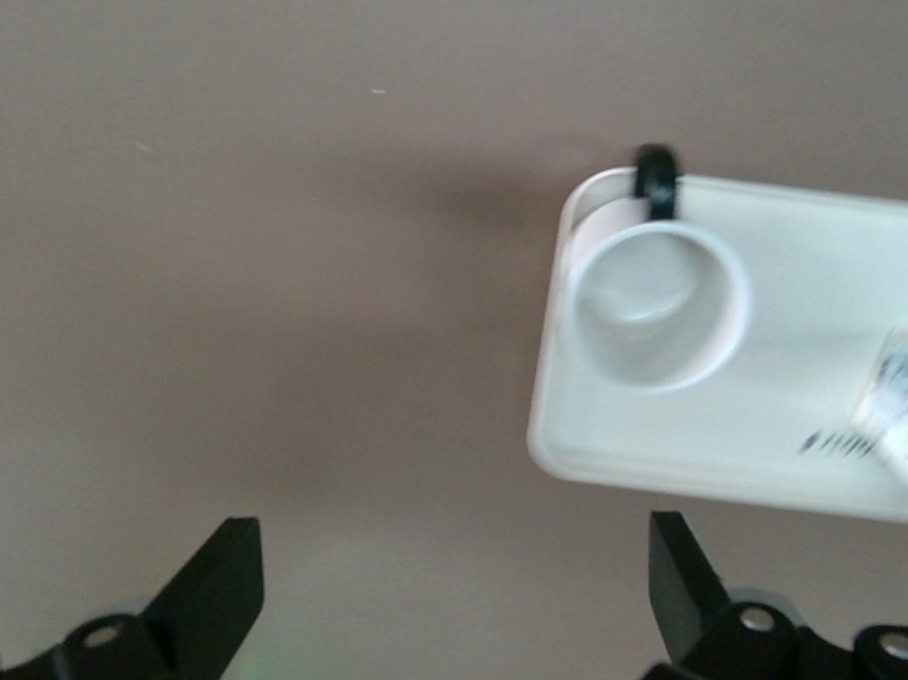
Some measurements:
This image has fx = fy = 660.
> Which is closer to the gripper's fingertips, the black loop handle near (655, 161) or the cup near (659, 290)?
the black loop handle
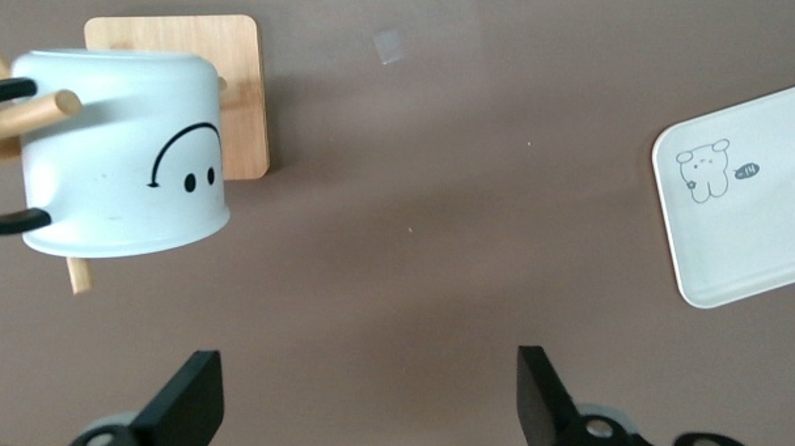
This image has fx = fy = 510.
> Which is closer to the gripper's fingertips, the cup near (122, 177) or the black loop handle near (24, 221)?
the cup
